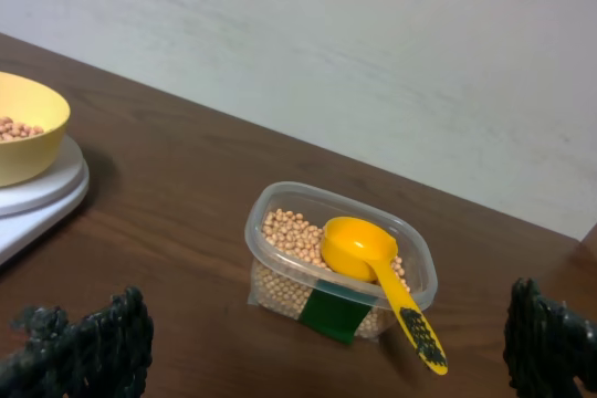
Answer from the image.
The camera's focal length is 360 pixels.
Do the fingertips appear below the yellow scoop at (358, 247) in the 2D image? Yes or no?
Yes.
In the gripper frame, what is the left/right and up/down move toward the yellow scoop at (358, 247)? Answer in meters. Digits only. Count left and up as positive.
[-0.031, -0.096]
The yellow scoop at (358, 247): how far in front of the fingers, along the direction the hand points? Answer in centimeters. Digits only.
19.2
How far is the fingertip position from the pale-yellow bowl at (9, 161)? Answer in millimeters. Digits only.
263
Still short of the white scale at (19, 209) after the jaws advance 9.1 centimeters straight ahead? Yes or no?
Yes.
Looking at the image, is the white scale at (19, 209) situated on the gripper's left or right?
left
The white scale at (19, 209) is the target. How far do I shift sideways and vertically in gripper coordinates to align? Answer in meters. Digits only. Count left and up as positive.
[0.222, -0.045]
